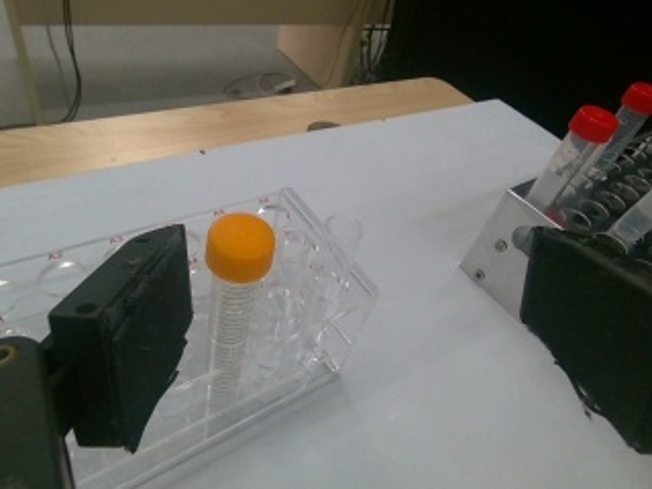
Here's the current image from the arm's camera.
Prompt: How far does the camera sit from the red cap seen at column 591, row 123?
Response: Approx. 0.229 m.

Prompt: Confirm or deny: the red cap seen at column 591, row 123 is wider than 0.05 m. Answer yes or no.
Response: No.

